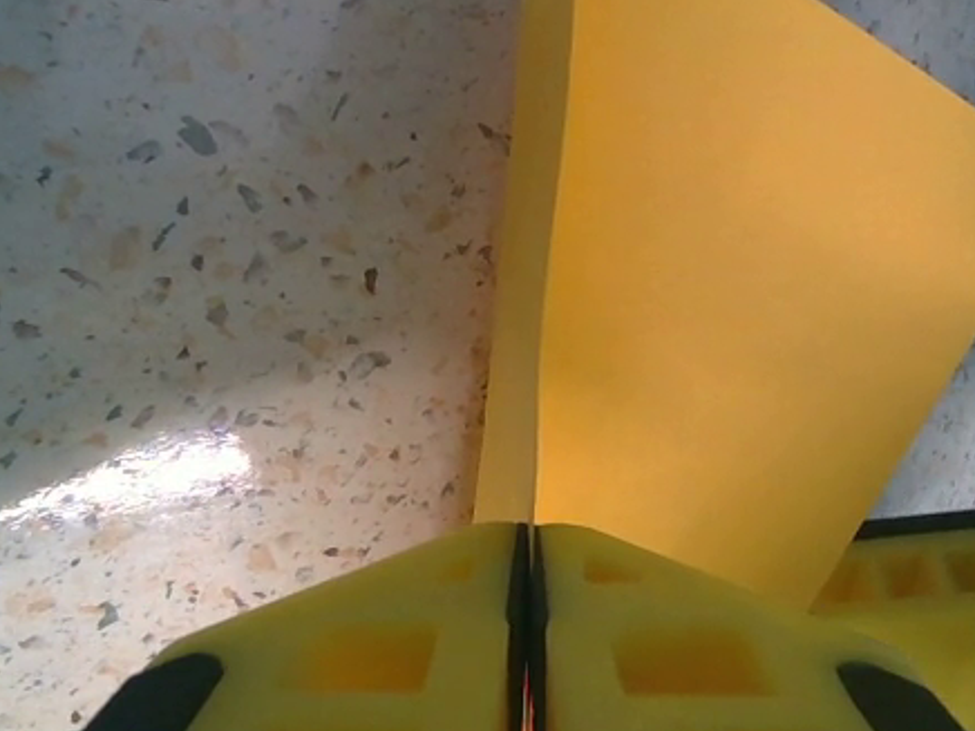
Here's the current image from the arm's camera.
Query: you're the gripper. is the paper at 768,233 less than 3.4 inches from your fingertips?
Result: Yes
